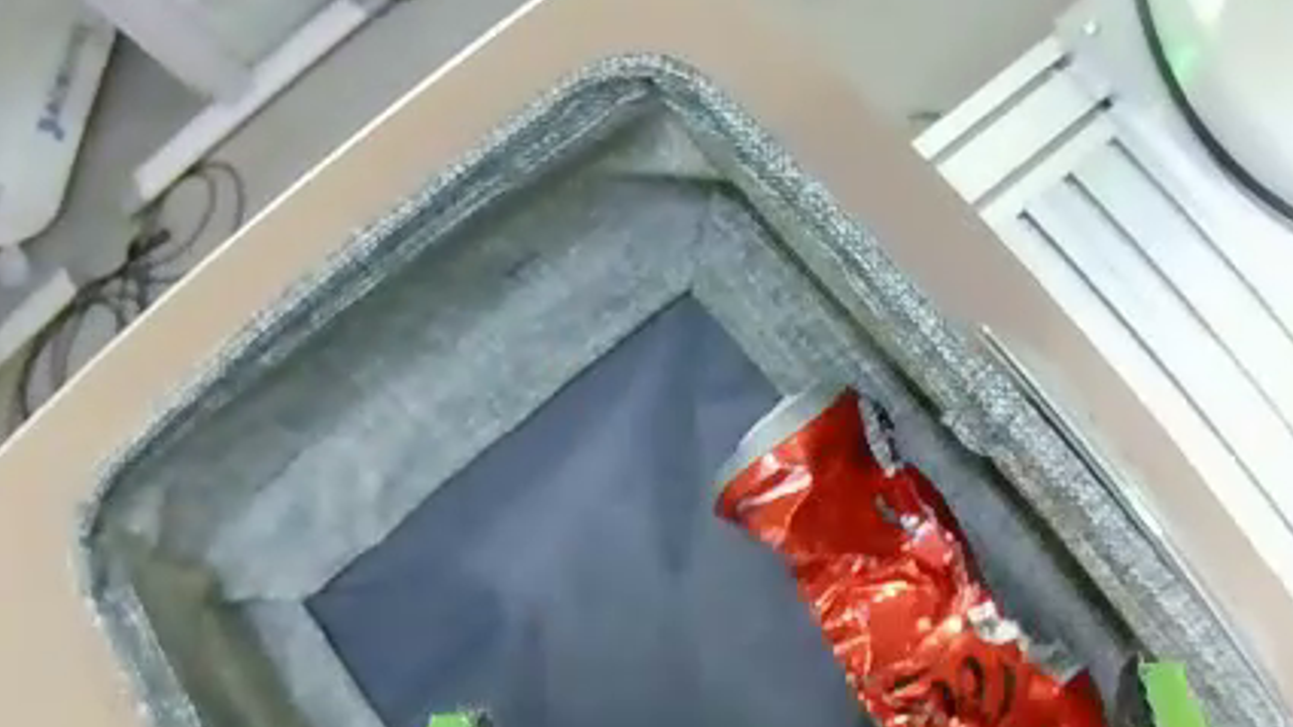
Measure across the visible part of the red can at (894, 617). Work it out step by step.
Actual span ~ 4.3 cm
Opposite edges: (838, 662), (968, 558)
Span in pixels = sqrt((968 - 838)**2 + (662 - 558)**2) = 166 px
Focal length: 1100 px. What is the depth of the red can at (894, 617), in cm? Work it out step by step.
Distance = focal length * actual span / span in pixels = 1100 * 4.3 / 166 = 28.5 cm
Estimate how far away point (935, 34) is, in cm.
133.3
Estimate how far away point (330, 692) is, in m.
0.338
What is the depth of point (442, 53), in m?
1.507
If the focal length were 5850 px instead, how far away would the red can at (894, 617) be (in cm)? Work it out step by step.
Distance = focal length * actual span / span in pixels = 5850 * 4.3 / 166 = 151.5 cm
